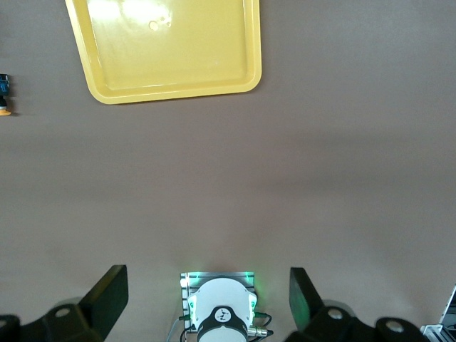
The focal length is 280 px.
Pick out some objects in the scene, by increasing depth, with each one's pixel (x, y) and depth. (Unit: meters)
1. yellow plastic tray: [130, 50], 0.529 m
2. blue and orange object: [5, 90], 0.538 m

